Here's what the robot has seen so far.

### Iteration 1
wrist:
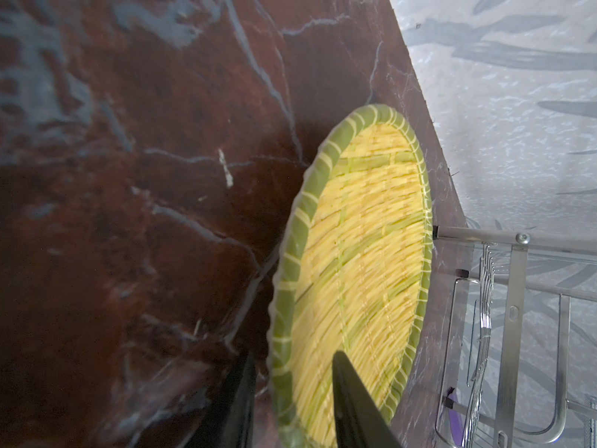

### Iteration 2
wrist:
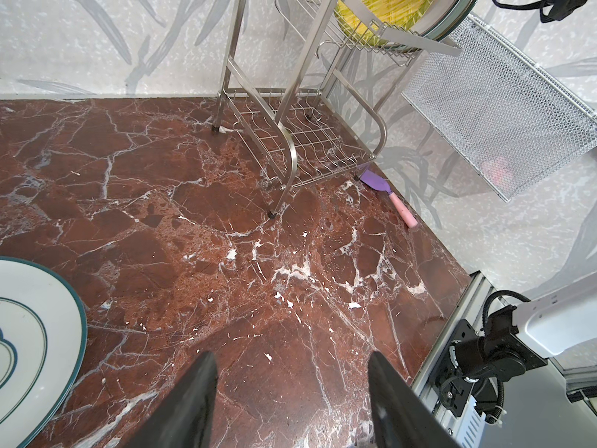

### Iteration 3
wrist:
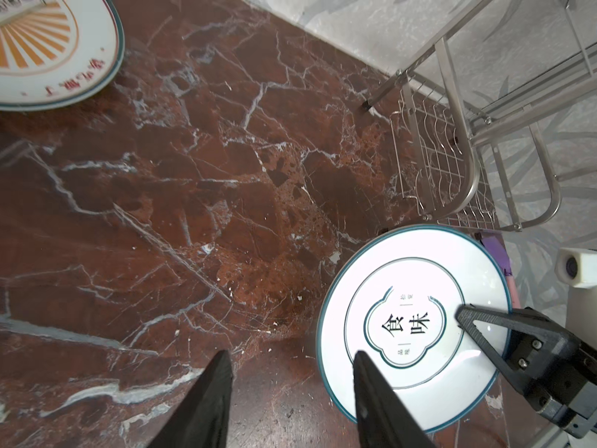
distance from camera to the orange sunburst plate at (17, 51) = 9 inches.
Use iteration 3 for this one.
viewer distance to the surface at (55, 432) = 7 inches.
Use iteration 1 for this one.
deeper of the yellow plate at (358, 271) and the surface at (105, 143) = The yellow plate at (358, 271).
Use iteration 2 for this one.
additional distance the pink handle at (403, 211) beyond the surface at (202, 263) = 11 inches.
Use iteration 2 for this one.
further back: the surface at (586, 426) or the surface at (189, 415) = The surface at (586, 426).
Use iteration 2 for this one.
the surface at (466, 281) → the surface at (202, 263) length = 26 inches.
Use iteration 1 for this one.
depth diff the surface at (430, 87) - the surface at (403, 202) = 4 inches.
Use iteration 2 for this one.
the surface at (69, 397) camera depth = 10 inches.
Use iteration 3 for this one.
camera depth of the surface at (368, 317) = 10 inches.
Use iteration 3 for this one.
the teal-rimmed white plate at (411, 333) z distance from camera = 10 inches.
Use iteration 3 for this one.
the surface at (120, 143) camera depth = 10 inches.
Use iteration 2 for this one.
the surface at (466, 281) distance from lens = 27 inches.
